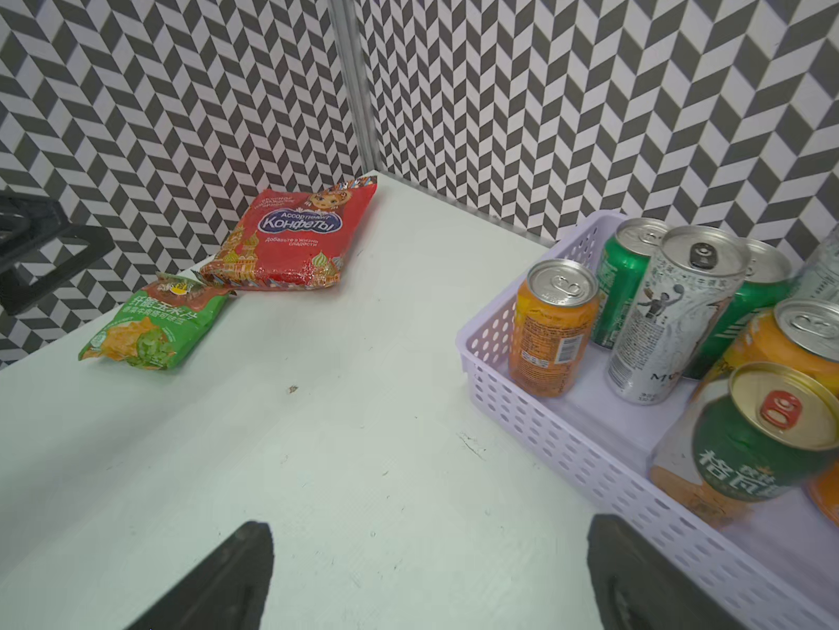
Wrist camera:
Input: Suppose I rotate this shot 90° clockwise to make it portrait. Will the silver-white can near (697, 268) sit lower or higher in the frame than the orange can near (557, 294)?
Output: lower
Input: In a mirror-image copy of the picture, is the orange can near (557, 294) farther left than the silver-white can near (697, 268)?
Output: no
